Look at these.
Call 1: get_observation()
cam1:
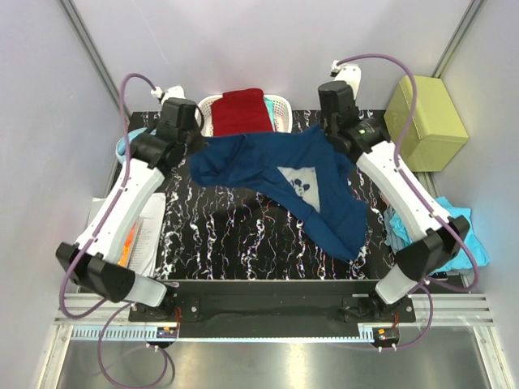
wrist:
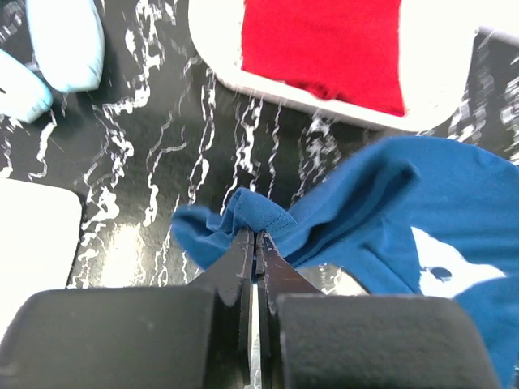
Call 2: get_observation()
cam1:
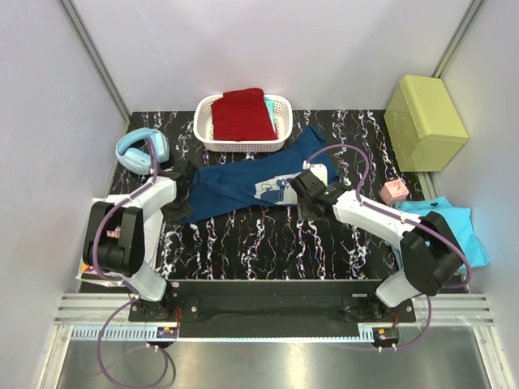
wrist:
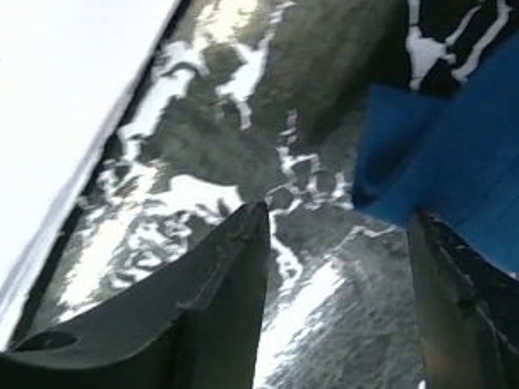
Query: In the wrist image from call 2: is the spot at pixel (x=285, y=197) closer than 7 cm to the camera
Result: no
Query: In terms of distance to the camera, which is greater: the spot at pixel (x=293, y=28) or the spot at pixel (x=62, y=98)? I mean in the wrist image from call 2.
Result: spot at pixel (x=62, y=98)
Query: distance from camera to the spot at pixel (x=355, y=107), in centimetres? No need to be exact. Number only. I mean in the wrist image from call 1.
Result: 38
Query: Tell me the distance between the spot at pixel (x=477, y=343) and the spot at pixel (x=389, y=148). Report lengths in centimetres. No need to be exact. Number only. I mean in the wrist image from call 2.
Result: 7
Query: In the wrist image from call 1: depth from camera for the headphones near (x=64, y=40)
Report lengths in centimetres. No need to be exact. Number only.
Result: 32
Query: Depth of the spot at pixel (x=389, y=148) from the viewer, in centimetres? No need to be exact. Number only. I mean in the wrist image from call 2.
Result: 15
